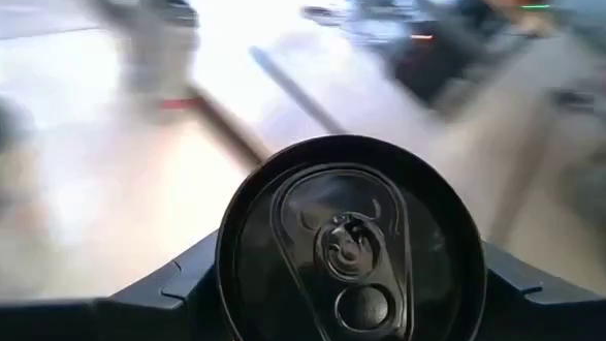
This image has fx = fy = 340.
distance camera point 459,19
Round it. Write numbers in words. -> two hundred forty-seven centimetres
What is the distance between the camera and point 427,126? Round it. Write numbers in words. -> two hundred forty-four centimetres
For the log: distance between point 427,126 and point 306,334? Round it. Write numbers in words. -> two hundred fifty-seven centimetres
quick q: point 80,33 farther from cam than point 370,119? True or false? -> false
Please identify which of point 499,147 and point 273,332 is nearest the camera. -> point 273,332
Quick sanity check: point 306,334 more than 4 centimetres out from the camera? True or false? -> true
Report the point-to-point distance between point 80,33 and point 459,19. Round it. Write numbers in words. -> two hundred sixty-four centimetres
